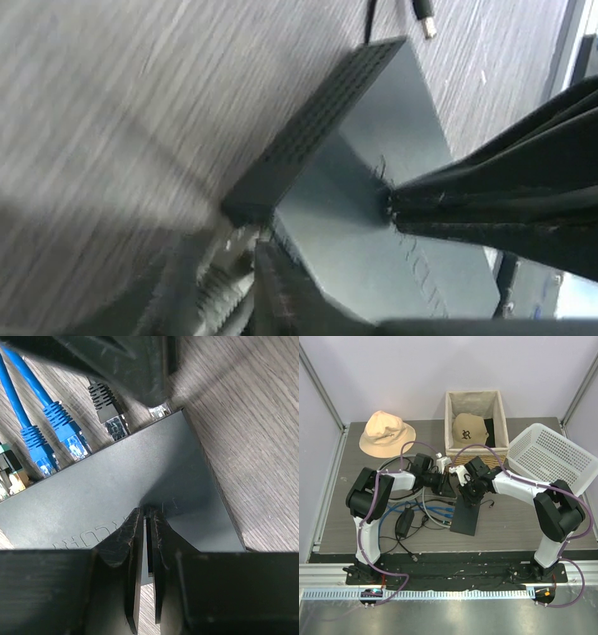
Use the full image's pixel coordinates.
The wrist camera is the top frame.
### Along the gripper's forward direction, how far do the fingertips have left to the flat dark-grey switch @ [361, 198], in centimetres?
~2.7 centimetres

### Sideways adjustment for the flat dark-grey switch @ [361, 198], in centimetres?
4.8 centimetres right

